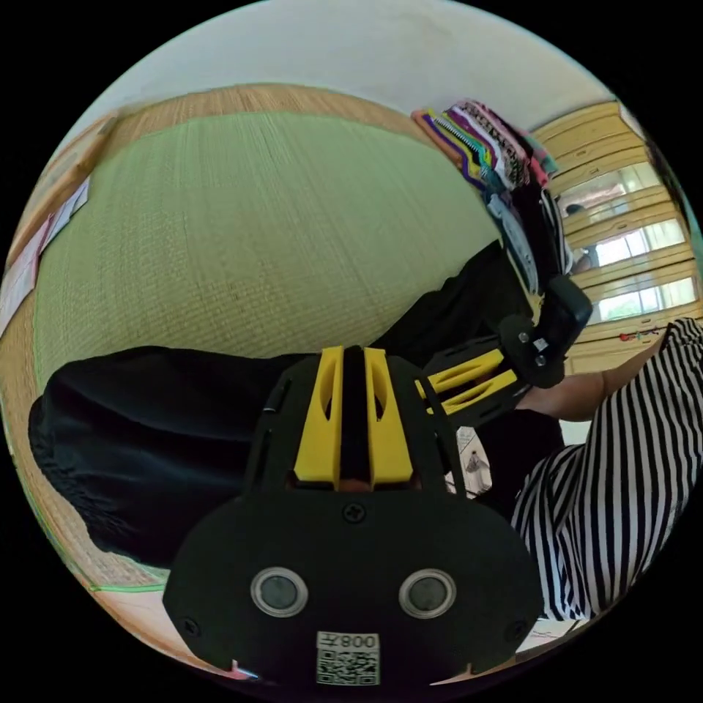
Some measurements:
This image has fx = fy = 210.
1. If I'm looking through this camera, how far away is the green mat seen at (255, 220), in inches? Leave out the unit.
9.0
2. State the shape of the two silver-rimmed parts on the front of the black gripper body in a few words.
round, like circles
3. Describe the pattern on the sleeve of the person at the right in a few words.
black and white stripes
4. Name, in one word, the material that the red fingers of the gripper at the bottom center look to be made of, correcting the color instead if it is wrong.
Yellow
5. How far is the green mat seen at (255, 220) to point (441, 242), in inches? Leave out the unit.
15.3
